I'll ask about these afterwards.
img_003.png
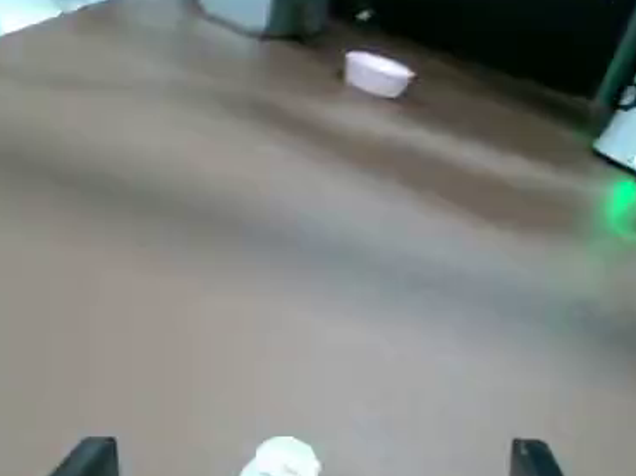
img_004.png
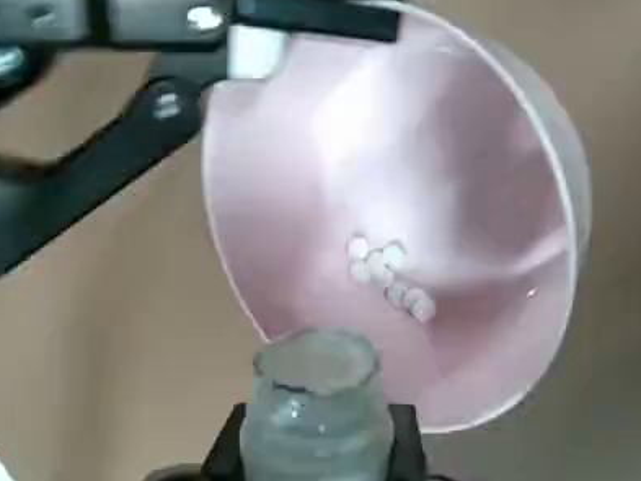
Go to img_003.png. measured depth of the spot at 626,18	174 centimeters.
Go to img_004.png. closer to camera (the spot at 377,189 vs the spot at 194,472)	The spot at 194,472.
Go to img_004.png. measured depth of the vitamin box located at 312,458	12 centimeters.
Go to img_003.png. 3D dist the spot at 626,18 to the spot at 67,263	174 centimeters.
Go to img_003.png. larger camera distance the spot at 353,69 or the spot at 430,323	The spot at 353,69.
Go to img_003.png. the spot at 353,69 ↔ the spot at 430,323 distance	73 centimeters.
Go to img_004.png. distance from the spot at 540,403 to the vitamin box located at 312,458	26 centimeters.
